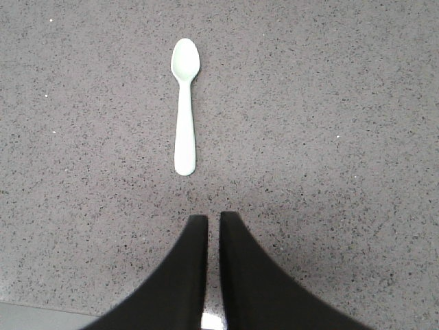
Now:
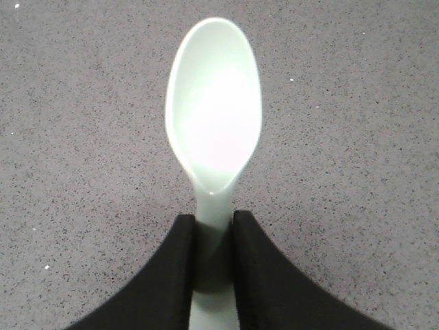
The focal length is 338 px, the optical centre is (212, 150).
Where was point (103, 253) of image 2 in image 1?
[124, 160]
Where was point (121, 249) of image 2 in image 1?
[142, 158]
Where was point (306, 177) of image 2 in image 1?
[348, 97]
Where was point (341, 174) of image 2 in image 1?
[389, 97]
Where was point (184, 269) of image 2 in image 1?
on the gripper
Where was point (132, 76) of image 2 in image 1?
out of view
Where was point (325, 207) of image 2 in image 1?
[367, 130]
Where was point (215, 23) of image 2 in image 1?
moved
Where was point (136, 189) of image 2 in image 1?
[161, 100]
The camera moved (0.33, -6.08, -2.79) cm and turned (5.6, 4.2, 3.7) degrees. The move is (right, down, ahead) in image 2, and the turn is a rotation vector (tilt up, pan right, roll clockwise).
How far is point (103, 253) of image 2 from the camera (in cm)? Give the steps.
Match in image 1: (124, 160)
Lens distortion: small
With the camera's turn undone = (124, 160) rotated by (-5.6, -4.2, -3.7) degrees = (98, 201)
Disparity in y = 201 − 253 = -52 px
Pixels from centre = 201 − 150 = 51 px
Depth = (focal length × move down − pixels from centre × move ahead) ÷ disparity = (338 × (-6.08) − 51 × (-2.79)) ÷ (-52) = (-2055.04 − (-142.29)) ÷ (-52) = -1912.75 ÷ (-52) = 36.8 cm
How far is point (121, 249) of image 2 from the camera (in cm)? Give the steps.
Match in image 1: (142, 158)
Lens distortion: small
With the camera's turn undone = (142, 158) rotated by (-5.6, -4.2, -3.7) degrees = (117, 197)
Disparity in y = 197 − 249 = -52 px
Pixels from centre = 197 − 150 = 47 px
Depth = (focal length × move down − pixels from centre × move ahead) ÷ disparity = (338 × (-6.08) − 47 × (-2.79)) ÷ (-52) = (-2055.04 − (-131.13)) ÷ (-52) = -1923.91 ÷ (-52) = 37.0 cm
